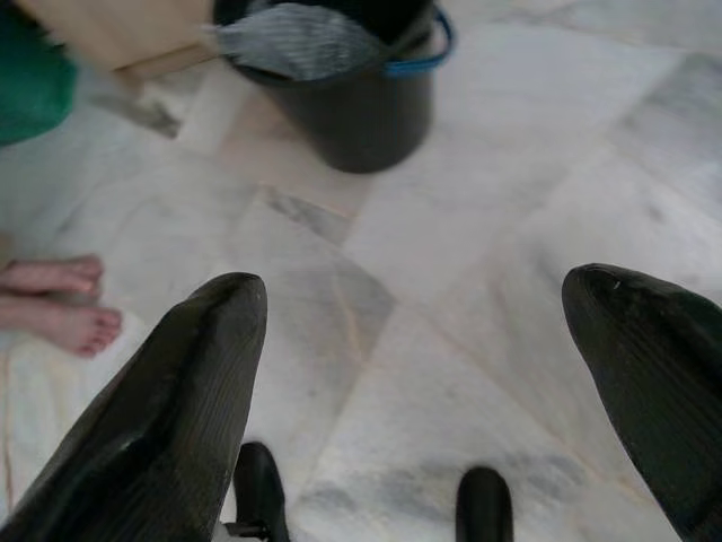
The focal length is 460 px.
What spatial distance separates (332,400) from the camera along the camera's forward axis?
0.68 meters

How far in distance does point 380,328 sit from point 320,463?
0.700 feet

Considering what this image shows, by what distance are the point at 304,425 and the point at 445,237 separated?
357mm

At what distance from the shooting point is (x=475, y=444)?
62.7cm

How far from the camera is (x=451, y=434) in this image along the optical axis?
25.05 inches

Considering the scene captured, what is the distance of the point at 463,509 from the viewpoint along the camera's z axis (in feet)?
1.94

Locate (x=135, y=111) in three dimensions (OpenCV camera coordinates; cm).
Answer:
(-46.1, -31.9, 94.8)

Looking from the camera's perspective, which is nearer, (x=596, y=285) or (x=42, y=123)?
(x=596, y=285)

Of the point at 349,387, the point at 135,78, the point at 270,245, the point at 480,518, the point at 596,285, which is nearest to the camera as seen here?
the point at 596,285

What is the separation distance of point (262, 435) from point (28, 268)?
1.748 ft

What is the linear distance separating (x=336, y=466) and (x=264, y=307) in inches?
24.29

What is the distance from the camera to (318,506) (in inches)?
25.46

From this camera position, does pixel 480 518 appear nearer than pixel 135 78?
Yes

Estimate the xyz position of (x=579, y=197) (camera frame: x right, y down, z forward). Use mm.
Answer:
(335, -104, 696)

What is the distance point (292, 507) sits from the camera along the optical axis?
2.146 ft

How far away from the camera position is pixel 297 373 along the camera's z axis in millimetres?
708

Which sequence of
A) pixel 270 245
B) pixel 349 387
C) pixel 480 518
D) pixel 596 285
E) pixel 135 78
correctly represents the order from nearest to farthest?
pixel 596 285
pixel 480 518
pixel 349 387
pixel 270 245
pixel 135 78

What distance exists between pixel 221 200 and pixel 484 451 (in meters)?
0.61

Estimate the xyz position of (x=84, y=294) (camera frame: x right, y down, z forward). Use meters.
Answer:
(-0.511, 0.053, 0.853)

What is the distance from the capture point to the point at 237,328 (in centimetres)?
8.1

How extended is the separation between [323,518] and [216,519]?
649 millimetres

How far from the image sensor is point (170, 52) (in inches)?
34.24
